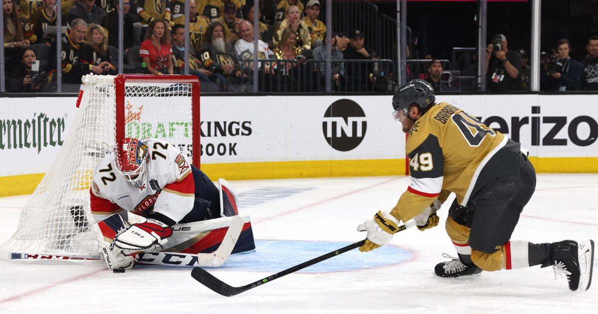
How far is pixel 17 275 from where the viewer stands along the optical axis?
273 inches

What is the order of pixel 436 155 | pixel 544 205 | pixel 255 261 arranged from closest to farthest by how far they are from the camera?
pixel 436 155
pixel 255 261
pixel 544 205

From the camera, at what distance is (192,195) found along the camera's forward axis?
22.9 ft

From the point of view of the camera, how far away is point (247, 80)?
15.7 metres

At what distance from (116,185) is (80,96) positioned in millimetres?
1422

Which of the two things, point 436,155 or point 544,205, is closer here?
point 436,155

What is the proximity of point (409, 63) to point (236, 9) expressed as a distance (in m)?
2.26

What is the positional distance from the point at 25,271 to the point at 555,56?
11529 mm

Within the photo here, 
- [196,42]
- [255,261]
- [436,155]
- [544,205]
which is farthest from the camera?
[196,42]

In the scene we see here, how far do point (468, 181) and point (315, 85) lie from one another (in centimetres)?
1022

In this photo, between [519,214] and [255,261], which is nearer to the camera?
[519,214]

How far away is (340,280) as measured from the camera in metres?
6.78

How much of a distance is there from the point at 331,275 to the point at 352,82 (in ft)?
31.5

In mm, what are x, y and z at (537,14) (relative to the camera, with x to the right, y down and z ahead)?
(2665, -1590, 16562)

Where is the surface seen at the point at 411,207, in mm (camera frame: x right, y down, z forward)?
(433, 192, 5687)

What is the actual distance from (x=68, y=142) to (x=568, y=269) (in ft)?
10.6

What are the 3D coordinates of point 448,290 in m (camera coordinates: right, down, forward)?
(0.64, 0.57, 6.38)

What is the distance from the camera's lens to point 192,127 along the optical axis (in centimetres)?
937

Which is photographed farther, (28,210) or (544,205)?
(544,205)

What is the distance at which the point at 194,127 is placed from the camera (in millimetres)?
9023

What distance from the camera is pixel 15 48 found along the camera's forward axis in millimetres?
12961

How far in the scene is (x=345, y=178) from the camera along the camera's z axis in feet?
51.9

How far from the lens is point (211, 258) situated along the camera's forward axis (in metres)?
7.09
